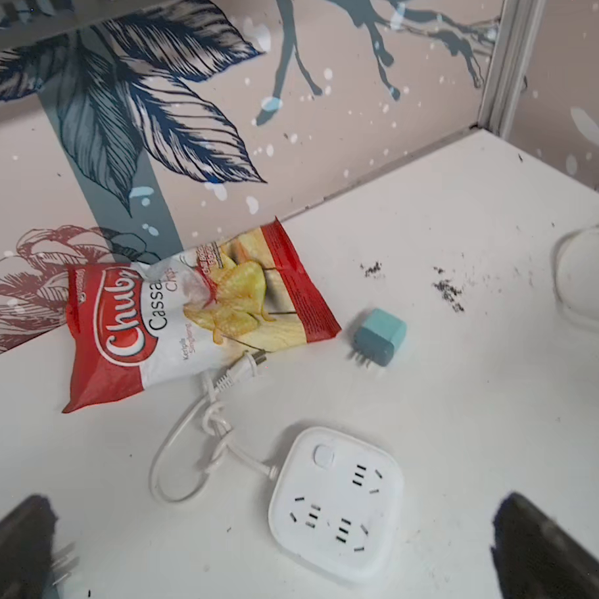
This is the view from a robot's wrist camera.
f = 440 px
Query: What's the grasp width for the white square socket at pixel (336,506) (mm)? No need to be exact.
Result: Around 99 mm.
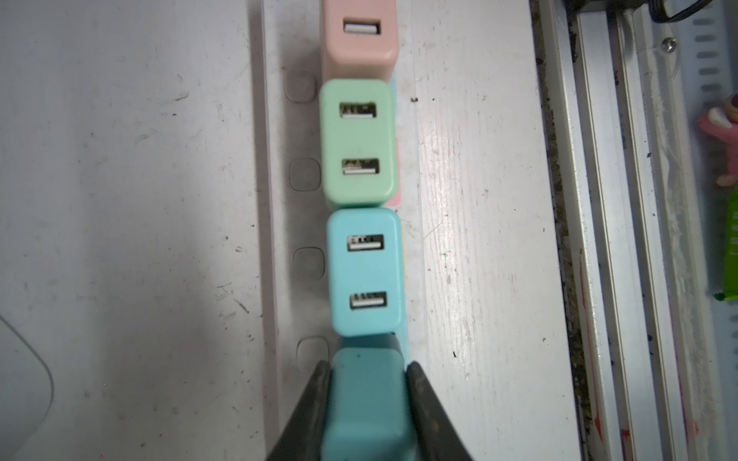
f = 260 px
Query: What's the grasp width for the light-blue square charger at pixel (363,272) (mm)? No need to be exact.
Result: Around 25 mm.
